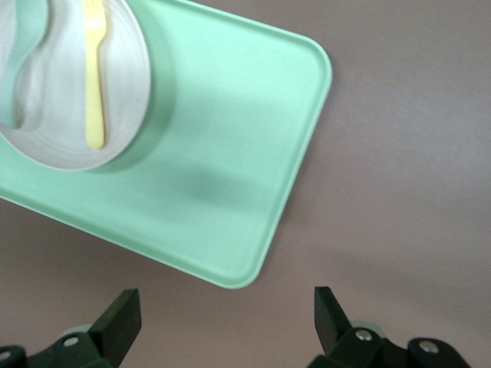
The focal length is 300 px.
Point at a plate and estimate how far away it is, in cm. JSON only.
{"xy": [48, 136], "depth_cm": 32.6}
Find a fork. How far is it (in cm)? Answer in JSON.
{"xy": [94, 13], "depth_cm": 28.0}
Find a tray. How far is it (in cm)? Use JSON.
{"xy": [193, 197], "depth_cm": 31.9}
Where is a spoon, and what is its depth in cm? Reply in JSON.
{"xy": [34, 23], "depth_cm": 28.8}
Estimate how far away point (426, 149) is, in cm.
27.0
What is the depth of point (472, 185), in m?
0.270
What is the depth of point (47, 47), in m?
0.304
